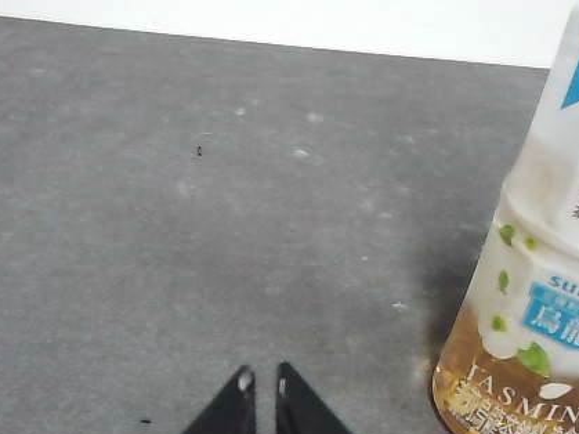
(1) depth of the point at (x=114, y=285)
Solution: 12.7 inches
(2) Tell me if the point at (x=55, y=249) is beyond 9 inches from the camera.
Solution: Yep
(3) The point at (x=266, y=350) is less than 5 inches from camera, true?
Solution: Nope
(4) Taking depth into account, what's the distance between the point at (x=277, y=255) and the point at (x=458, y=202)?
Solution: 6.0 inches
